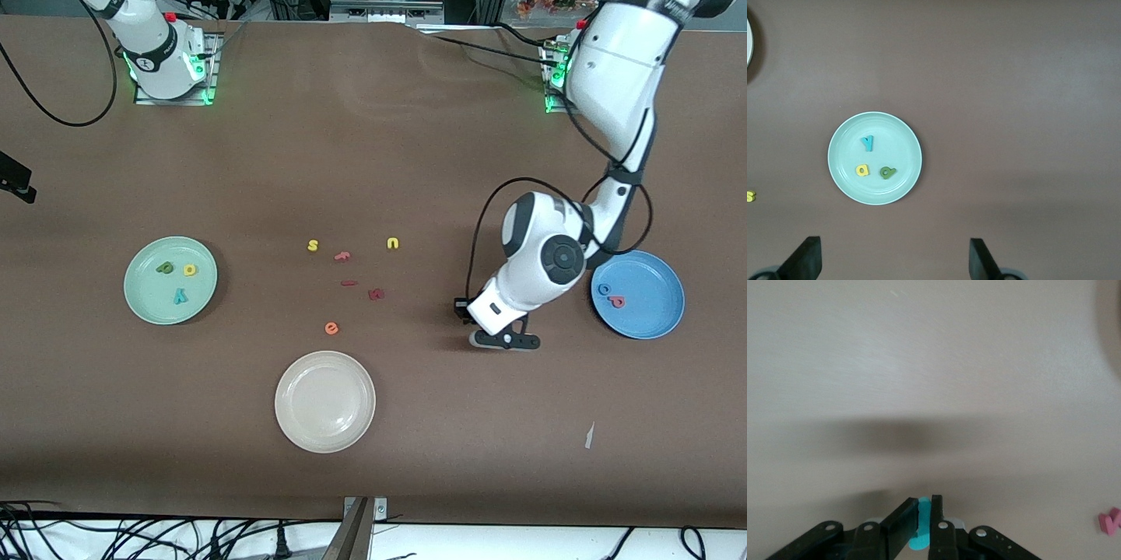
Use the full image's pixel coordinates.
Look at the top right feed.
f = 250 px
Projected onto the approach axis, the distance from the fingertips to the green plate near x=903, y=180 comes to 0.383 meters.
